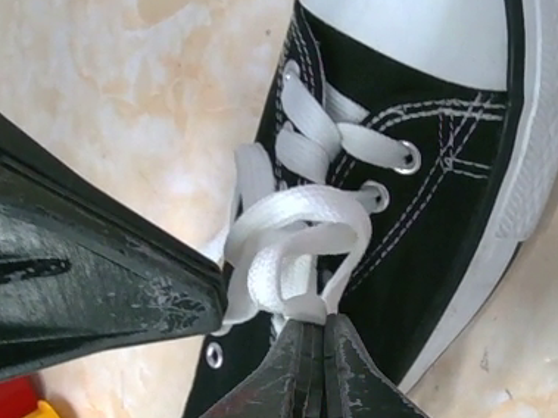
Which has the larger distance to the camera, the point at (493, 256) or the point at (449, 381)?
The point at (449, 381)

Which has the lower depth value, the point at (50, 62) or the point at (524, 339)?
The point at (524, 339)

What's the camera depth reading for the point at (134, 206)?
30.2 centimeters

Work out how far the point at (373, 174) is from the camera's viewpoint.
17.7 centimeters

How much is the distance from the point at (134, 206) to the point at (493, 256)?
18.3 centimeters

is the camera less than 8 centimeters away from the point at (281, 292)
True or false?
False

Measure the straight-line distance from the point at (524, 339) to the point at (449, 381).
3.0 centimeters

